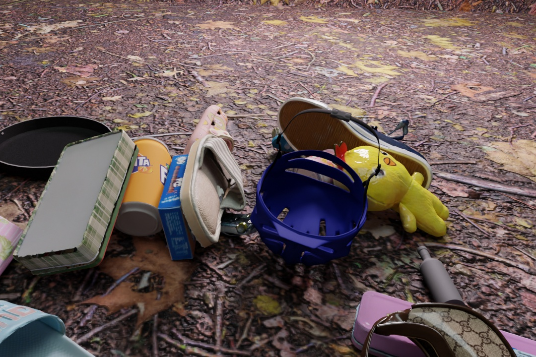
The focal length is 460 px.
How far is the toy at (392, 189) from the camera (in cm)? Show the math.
Edge pixels: (335, 147), (448, 216)
Actual span across the view ≈ 20.8 cm
Span in the image = √((448 − 335)² + (216 − 147)²) = 132 px
Distance = focal length × actual span ÷ span in the image = 460 × 20.8 ÷ 132 = 72.5 cm
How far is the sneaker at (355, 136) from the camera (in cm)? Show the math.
Edge pixels: (273, 130), (431, 170)
Actual span across the view ≈ 30.0 cm
Span in the image = √((431 − 273)² + (170 − 130)²) = 163 px
Distance = focal length × actual span ÷ span in the image = 460 × 30.0 ÷ 163 = 84.7 cm
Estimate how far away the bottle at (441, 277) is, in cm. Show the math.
Edge pixels: (420, 245), (452, 303)
Actual span across the view ≈ 8.6 cm
Span in the image = √((452 − 420)² + (303 − 245)²) = 66 px
Distance = focal length × actual span ÷ span in the image = 460 × 8.6 ÷ 66 = 59.9 cm
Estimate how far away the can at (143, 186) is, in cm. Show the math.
Edge pixels: (158, 139), (136, 236)
Actual span across the view ≈ 14.8 cm
Span in the image = √((158 − 136)² + (236 − 139)²) = 99 px
Distance = focal length × actual span ÷ span in the image = 460 × 14.8 ÷ 99 = 68.8 cm
